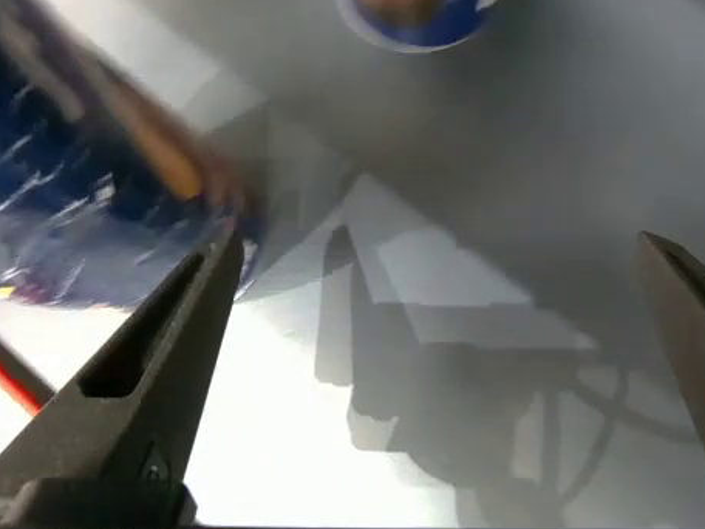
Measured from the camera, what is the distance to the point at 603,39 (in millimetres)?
229

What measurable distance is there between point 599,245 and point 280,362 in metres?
0.143

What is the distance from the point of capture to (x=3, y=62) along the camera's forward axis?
0.301 ft

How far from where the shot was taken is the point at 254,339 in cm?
21.1

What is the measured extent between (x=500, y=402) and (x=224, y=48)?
20.4 centimetres

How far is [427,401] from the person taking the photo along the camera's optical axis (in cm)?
19.9

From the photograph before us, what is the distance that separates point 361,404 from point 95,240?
0.116 metres

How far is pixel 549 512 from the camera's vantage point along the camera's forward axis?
0.185 m

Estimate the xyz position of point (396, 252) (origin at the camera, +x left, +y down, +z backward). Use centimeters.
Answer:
(-1.9, -0.5, -21.4)

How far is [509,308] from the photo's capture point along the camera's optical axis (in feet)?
0.670

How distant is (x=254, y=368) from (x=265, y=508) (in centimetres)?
5.3

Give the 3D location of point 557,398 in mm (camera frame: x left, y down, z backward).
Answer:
(-82, 54, -194)

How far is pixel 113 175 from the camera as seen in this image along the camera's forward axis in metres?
0.122

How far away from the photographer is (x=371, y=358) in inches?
8.08

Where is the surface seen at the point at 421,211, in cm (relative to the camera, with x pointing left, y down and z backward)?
(-3.0, -2.3, -21.8)

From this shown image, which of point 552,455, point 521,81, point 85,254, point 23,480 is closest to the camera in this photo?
point 23,480

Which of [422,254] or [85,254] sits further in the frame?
[422,254]

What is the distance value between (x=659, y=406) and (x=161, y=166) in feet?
0.650

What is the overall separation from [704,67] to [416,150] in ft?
0.471

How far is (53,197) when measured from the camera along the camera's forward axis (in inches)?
4.40

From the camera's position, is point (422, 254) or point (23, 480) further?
point (422, 254)

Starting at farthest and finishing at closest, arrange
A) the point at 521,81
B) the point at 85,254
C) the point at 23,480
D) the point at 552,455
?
the point at 521,81
the point at 552,455
the point at 85,254
the point at 23,480

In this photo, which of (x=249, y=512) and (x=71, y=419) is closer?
(x=71, y=419)
